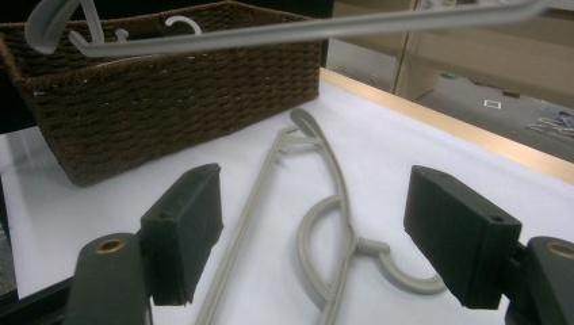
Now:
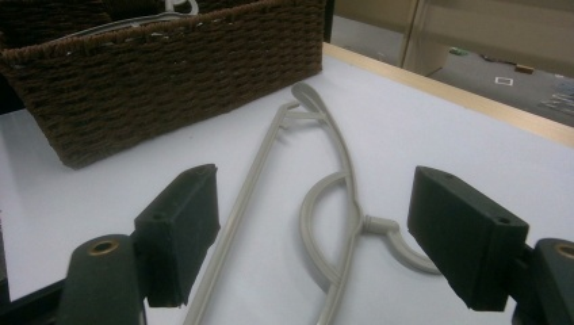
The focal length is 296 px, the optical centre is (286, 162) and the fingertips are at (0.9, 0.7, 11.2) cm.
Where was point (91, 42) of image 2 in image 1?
[107, 71]
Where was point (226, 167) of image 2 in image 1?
[228, 187]
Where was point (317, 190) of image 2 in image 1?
[314, 212]
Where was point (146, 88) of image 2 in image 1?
[154, 112]
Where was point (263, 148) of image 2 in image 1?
[263, 170]
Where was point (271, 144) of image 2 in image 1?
[271, 167]
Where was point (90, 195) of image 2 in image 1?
[97, 213]
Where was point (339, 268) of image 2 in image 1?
[333, 287]
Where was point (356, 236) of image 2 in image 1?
[350, 256]
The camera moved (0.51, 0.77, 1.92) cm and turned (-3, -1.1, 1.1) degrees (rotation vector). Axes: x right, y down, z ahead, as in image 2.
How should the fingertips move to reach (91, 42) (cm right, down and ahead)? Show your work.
Same point in image 1: (107, 71)
Lens distortion: small
Corrected for the turn = (107, 71) rotated by (3, 1.1, -1.1) degrees = (110, 58)
Shift in x = 110 - 91 = 19 px
Pixels from centre = 110 - 286 = -176 px
Depth = (focal length · move right - pixels from centre · move ahead) / shift = (296 · 0.51 - (-176) · 1.92) / 19 = (150.96 - (-337.92)) / 19 = 488.88 / 19 = 25.7 cm
Right of the camera ≈ -17.2 cm
Down from the camera ≈ -10.6 cm
From the fingertips = (right, down, depth) - fingertips = (-17.2, -10.6, 25.7) - (0.9, 0.7, 11.2) = (-18.1, -11.3, 14.5) cm
Between the fingers? no
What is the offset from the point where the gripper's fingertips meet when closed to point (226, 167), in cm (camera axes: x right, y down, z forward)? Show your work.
Same point in image 1: (228, 187)
Lens distortion: small
Corrected for the turn = (228, 187) rotated by (3, 1.1, -1.1) degrees = (234, 172)
Shift in x = 234 - 226 = 8 px, too small to triangulate
Estimated depth ≈ 30.9 cm
Right of the camera = (x - centre x) · depth / focal length = (226 - 286) · 30.9 / 296 = -6.3 cm
Down from the camera = (y - centre y) · depth / focal length = (167 - 162) · 30.9 / 296 = 0.5 cm
From the fingertips = (right, down, depth) - fingertips = (-6.3, 0.5, 30.9) - (0.9, 0.7, 11.2) = (-7.2, -0.2, 19.7) cm
Between the fingers? no
